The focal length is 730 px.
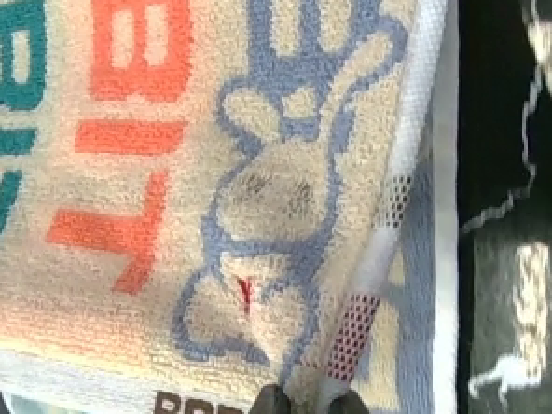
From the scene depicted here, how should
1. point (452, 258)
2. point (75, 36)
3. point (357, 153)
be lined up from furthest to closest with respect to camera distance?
point (75, 36) > point (452, 258) > point (357, 153)

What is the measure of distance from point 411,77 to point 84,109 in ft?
0.349

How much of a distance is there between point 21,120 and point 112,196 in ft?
0.170

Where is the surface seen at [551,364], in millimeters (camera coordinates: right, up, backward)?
(69, -39, -176)

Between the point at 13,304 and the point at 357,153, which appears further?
the point at 13,304

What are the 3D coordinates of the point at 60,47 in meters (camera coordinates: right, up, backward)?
(-0.063, 0.046, -0.228)

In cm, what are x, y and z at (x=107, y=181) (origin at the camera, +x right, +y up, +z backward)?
(-4.6, 0.6, -20.7)

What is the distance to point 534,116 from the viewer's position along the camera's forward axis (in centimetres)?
16.1

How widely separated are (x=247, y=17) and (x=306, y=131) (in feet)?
0.113

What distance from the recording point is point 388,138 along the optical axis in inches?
6.08

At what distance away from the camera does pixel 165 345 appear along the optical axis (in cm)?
16.4

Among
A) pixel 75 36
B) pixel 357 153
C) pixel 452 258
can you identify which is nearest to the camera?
pixel 357 153

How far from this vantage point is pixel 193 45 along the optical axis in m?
0.198

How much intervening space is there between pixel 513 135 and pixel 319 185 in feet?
0.149

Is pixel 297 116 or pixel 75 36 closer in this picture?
pixel 297 116

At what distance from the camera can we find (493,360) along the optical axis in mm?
187

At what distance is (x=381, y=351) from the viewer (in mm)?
205

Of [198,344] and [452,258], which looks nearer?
[198,344]

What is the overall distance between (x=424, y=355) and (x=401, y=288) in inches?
0.79

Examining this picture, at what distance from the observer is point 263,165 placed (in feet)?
0.584

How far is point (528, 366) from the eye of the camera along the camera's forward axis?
0.592ft

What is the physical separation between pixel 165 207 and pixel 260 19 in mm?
52

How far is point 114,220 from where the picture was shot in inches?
7.79
